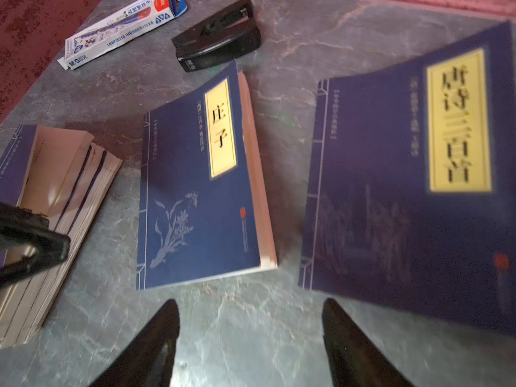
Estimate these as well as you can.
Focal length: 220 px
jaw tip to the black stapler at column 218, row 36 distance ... 27.2 cm.
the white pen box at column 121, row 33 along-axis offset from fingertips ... 32.1 cm.
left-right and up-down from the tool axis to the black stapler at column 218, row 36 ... Left 3.8 cm and up 12.6 cm.
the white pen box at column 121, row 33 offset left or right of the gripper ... Left 19.2 cm.
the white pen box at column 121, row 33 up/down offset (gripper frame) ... Up 14.0 cm.
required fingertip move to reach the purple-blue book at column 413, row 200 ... Right 12.3 cm, up 0.9 cm and forward 8.2 cm.
